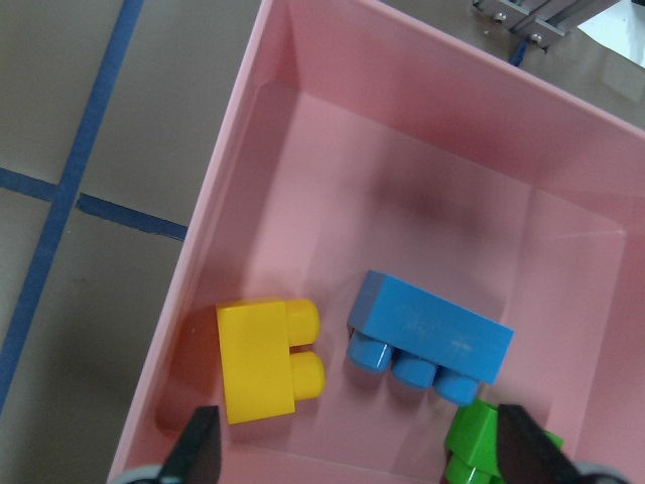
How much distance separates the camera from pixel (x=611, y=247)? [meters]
Roughly 0.362 meters.
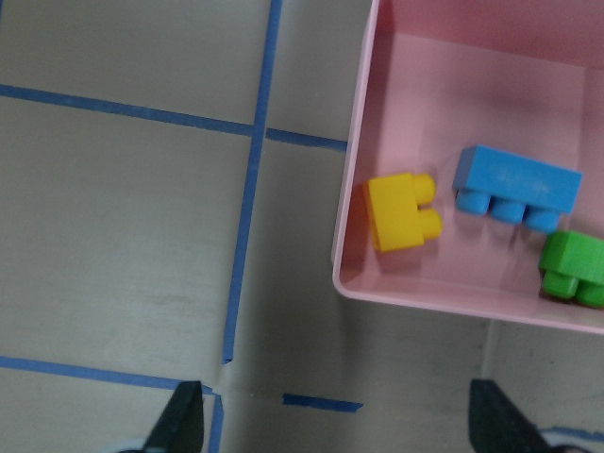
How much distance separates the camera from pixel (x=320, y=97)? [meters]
Roughly 0.394 meters.
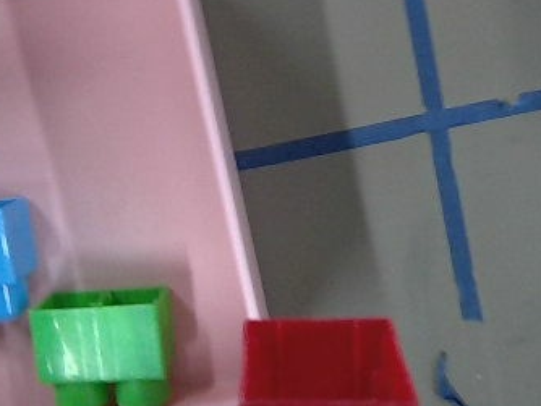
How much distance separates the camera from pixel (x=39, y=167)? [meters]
Roughly 0.387 meters.
